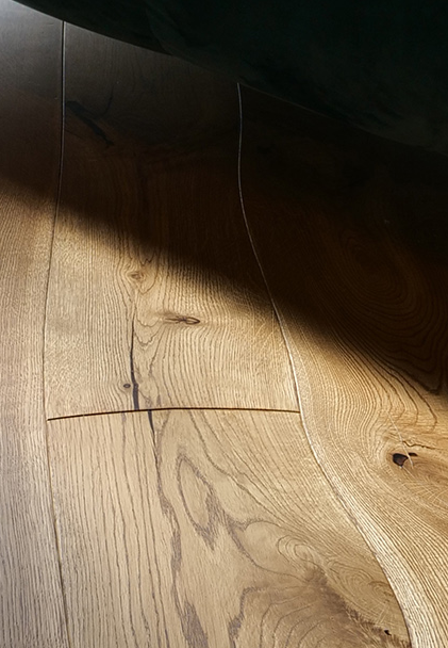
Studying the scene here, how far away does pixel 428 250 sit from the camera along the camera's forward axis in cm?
115

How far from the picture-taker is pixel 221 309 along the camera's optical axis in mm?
1063

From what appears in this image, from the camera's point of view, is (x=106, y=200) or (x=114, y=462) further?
(x=106, y=200)

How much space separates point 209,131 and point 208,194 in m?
0.13

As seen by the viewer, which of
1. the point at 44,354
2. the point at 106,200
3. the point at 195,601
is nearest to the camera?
the point at 195,601

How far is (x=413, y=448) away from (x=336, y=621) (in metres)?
0.18

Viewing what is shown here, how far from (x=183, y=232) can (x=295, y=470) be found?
0.33 metres

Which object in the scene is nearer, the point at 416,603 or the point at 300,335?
the point at 416,603

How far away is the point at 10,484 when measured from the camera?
0.88 m

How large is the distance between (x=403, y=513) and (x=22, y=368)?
0.32 metres

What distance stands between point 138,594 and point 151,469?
4.4 inches

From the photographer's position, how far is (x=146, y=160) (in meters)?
1.26

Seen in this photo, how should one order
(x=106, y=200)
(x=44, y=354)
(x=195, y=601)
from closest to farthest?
1. (x=195, y=601)
2. (x=44, y=354)
3. (x=106, y=200)

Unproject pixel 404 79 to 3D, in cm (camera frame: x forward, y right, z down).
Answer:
(92, 14, -19)

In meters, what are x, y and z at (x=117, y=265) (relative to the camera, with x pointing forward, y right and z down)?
(1.10, -0.10, -0.05)

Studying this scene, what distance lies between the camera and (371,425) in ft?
3.14

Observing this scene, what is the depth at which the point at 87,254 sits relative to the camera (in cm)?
111

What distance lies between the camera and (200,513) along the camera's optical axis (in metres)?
0.87

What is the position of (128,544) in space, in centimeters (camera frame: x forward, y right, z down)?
(84, -7, 15)

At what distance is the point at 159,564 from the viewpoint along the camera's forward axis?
0.83 metres

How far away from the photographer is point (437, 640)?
2.62 ft

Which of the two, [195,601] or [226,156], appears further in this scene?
[226,156]

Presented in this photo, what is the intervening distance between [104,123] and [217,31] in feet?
1.10
